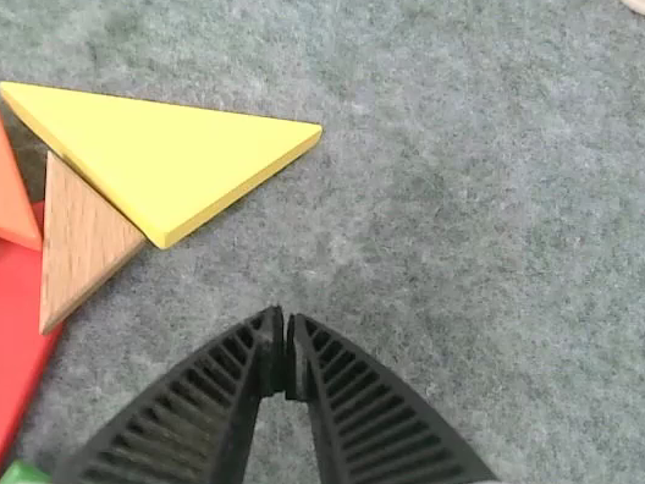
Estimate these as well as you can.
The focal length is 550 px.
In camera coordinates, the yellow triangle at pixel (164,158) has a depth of 16 centimetres.
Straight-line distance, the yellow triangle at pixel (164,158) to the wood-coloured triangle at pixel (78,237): 3 centimetres.
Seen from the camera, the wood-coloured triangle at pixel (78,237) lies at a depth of 15 centimetres.
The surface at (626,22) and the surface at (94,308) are 24 centimetres apart.
